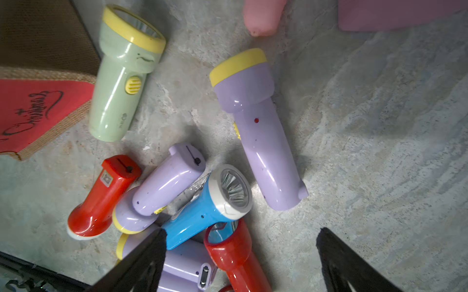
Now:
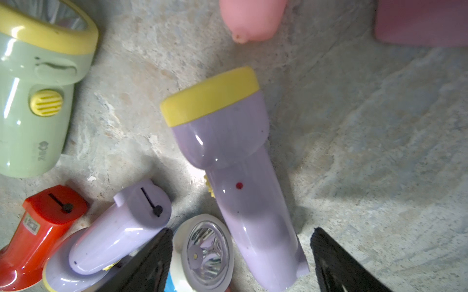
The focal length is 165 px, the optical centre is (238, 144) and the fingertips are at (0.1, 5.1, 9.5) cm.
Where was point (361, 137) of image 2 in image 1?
[339, 96]
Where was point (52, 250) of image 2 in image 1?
[116, 202]
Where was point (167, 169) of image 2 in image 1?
[202, 135]
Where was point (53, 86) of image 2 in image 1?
[139, 73]
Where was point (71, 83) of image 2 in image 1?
[146, 74]
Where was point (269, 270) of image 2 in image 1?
[278, 186]
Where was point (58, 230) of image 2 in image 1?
[123, 184]
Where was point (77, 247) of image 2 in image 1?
[139, 191]
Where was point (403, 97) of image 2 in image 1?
[363, 66]
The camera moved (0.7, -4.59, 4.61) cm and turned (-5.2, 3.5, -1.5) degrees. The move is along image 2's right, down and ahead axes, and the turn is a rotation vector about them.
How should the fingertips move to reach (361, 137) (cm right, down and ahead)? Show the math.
Match in image 1: (339, 96)
Lens distortion: small, but non-square pixels can throw off triangulation
Depth ≈ 9.9 cm
Right of the camera = (x − centre x) × depth / focal length = (361 − 238) × 9.9 / 165 = 7.4 cm
Down from the camera = (y − centre y) × depth / focal length = (137 − 144) × 9.9 / 165 = -0.4 cm
Offset = (right, down, depth) − fingertips = (7.4, -0.4, 9.9) − (0.1, 5.1, 9.5) = (7.3, -5.5, 0.4) cm
Between the fingers? no
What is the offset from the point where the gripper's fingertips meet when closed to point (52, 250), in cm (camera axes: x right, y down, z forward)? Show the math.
Match in image 1: (116, 202)
Lens distortion: small
Corrected for the turn = (116, 202) rotated by (5.2, -3.5, 1.5) degrees = (102, 185)
Disparity in y = 185 − 250 = -65 px
Pixels from centre = 185 − 144 = 41 px
Depth = (focal length × move down − pixels from centre × move ahead) / disparity = (165 × (-4.59) − 41 × 4.61) / (-65) = (-757.35 − 189.01) / (-65) = -946.36 / (-65) = 14.6 cm
Right of the camera ≈ -16.5 cm
Down from the camera ≈ 8.8 cm
Offset = (right, down, depth) − fingertips = (-16.5, 8.8, 14.6) − (0.1, 5.1, 9.5) = (-16.6, 3.7, 5.1) cm
Between the fingers? no
